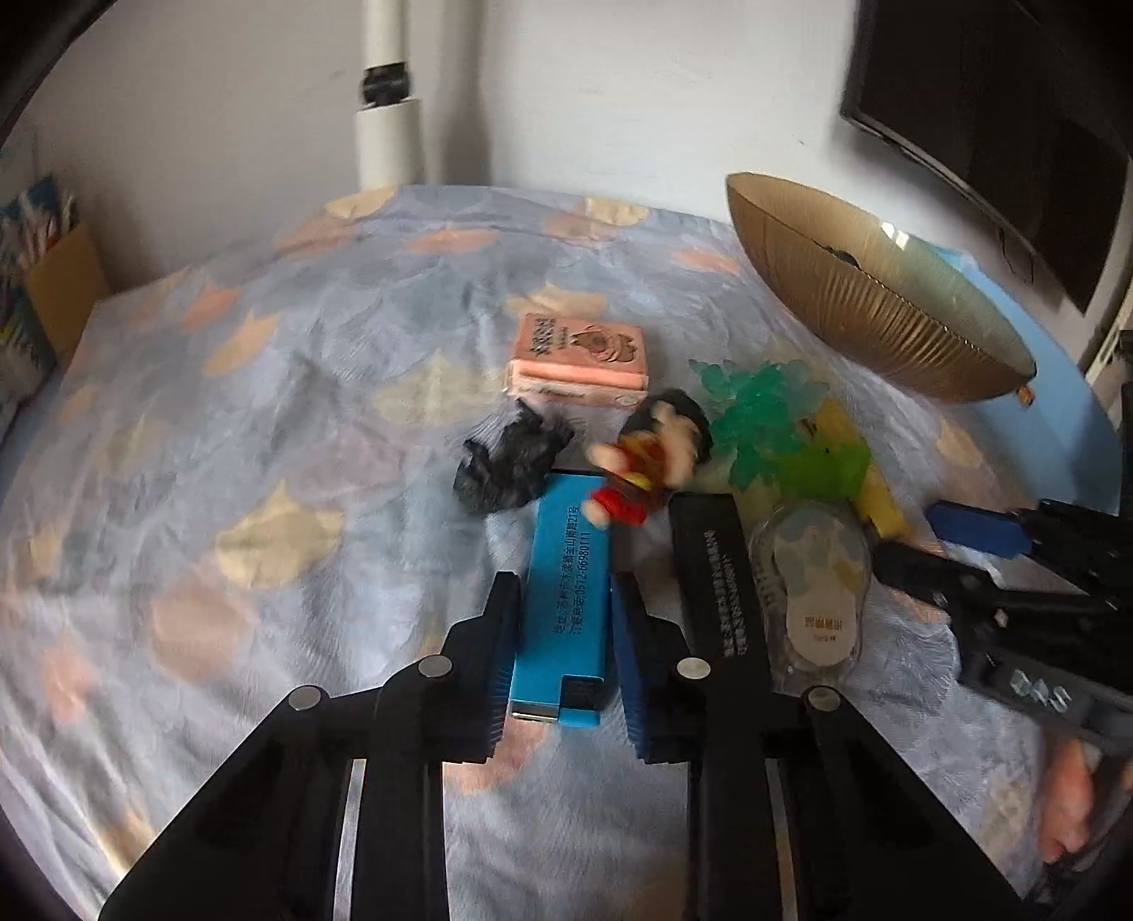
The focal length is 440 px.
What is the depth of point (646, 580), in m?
0.132
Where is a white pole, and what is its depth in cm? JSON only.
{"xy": [390, 128], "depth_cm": 19.4}
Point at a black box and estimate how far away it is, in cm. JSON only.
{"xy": [719, 574], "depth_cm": 12.3}
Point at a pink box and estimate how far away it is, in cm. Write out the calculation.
Position in the image: (578, 358)
Edge pixels: (512, 352), (647, 369)
Apparent size = √((647 - 512)² + (369 - 352)²) = 136 px
True size ≈ 5.4 cm
Distance = focal length × true size / apparent size = 440 × 5.4 / 136 = 17.5 cm
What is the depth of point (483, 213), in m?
0.251
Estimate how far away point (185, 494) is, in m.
0.134
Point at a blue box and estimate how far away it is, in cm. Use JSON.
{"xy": [567, 589], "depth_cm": 11.8}
